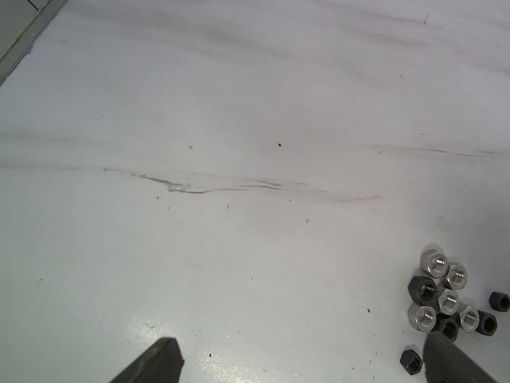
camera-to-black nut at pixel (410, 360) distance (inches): 9.9
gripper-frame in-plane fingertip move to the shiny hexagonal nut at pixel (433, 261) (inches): right 5.8; down 3.4
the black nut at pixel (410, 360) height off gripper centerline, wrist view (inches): down 6.2
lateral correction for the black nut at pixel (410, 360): right
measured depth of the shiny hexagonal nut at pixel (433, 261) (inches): 10.5
